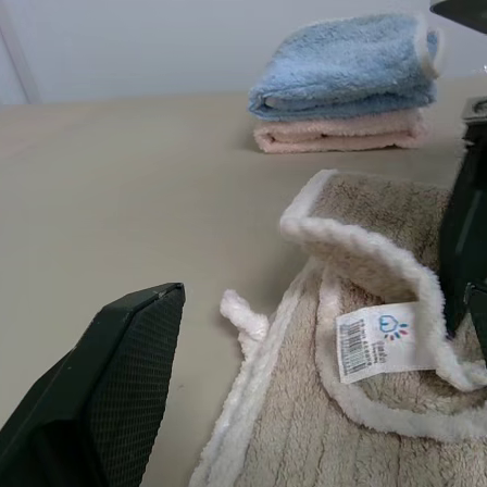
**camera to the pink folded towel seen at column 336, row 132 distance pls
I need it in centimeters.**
I'd say 38.2 centimeters.

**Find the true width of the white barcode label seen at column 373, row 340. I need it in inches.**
Best guess: 1.1 inches.

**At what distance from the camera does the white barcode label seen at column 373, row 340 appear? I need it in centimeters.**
14.7 centimeters or so.

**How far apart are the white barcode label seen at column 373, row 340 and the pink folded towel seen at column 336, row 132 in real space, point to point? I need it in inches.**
That's roughly 10.9 inches.

